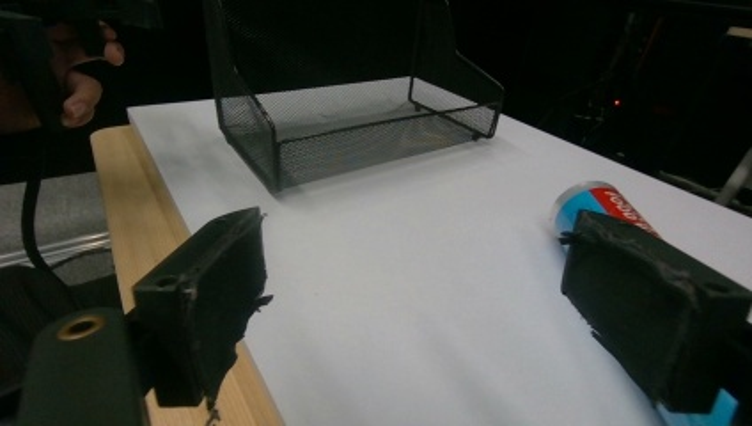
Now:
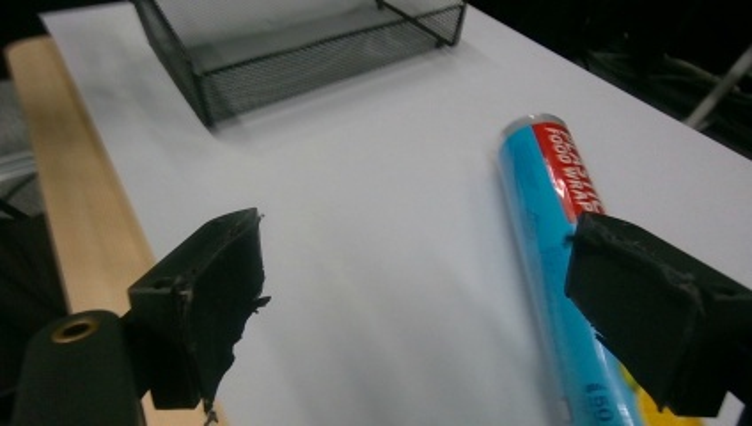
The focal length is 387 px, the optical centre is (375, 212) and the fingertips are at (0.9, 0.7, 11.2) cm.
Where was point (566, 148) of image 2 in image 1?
[629, 207]
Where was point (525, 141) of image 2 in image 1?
[585, 203]
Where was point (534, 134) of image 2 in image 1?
[593, 196]
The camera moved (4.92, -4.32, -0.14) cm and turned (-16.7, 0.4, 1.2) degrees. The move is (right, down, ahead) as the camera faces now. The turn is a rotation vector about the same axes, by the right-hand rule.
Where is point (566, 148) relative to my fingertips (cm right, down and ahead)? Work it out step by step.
Same point in image 1: (629, 207)
Lens distortion: small
With the camera's turn undone = (629, 207) rotated by (16.7, -0.4, -1.2) degrees = (636, 85)
Disparity in x = 636 - 566 = 70 px
Pixels from centre = 636 - 375 = 261 px
Depth = (focal length * move right - pixels from centre * move ahead) / disparity = (387 * 4.92 - 261 * (-0.14)) / 70 = (1904.04 - (-36.54)) / 70 = 1940.58 / 70 = 27.7 cm
Right of the camera = (x - centre x) * depth / focal length = (566 - 375) * 27.7 / 387 = 13.7 cm
Down from the camera = (y - centre y) * depth / focal length = (148 - 212) * 27.7 / 387 = -4.6 cm
From the fingertips = (right, down, depth) - fingertips = (13.7, -4.6, 27.7) - (0.9, 0.7, 11.2) = (12.8, -5.3, 16.5) cm
Would closing now pinch that exact spot? no
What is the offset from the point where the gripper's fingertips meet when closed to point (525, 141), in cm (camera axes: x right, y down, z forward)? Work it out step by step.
Same point in image 1: (585, 203)
Lens distortion: small
With the camera's turn undone = (585, 203) rotated by (16.7, -0.4, -1.2) degrees = (591, 82)
Disparity in x = 591 - 525 = 66 px
Pixels from centre = 591 - 375 = 216 px
Depth = (focal length * move right - pixels from centre * move ahead) / disparity = (387 * 4.92 - 216 * (-0.14)) / 66 = (1904.04 - (-30.24)) / 66 = 1934.28 / 66 = 29.3 cm
Right of the camera = (x - centre x) * depth / focal length = (525 - 375) * 29.3 / 387 = 11.4 cm
Down from the camera = (y - centre y) * depth / focal length = (141 - 212) * 29.3 / 387 = -5.4 cm
From the fingertips = (right, down, depth) - fingertips = (11.4, -5.4, 29.3) - (0.9, 0.7, 11.2) = (10.5, -6.1, 18.1) cm
Would closing now pinch that exact spot? no
